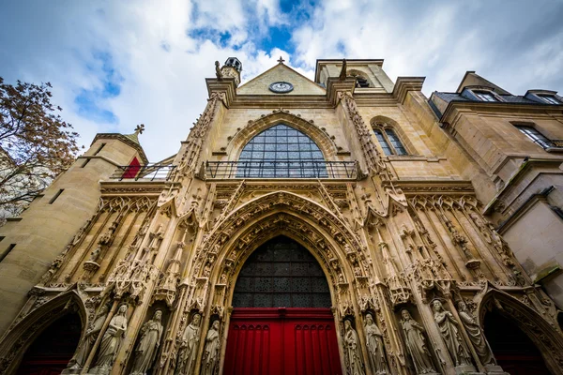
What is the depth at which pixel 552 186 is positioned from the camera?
499 centimetres

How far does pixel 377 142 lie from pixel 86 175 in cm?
938

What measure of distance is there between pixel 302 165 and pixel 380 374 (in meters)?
6.33

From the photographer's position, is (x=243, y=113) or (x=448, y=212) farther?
(x=243, y=113)

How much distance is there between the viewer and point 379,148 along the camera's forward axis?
858 cm

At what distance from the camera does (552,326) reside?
4426mm

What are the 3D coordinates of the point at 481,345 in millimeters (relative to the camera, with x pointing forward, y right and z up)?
(3953, 3230, -2550)

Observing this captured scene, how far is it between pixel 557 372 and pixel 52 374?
29.3 ft

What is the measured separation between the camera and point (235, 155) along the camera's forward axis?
9.38 meters

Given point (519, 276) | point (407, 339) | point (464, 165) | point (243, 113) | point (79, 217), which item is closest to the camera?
point (407, 339)

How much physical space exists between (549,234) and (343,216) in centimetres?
402

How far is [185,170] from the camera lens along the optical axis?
6836 mm

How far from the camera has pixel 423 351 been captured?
4.02 meters

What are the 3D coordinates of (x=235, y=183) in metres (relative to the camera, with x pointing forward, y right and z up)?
(7.27, -1.38, 0.13)

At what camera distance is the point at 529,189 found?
17.5ft

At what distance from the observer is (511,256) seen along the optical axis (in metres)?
5.43

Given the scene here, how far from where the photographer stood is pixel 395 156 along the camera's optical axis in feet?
27.6

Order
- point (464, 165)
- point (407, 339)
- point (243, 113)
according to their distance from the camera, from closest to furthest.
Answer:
point (407, 339), point (464, 165), point (243, 113)

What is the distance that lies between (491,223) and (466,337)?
11.0 feet

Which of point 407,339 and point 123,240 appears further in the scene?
point 123,240

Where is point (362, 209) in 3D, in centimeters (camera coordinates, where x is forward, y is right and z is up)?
(653, 216, -59)

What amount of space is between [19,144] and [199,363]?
882cm

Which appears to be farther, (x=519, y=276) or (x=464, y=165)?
(x=464, y=165)
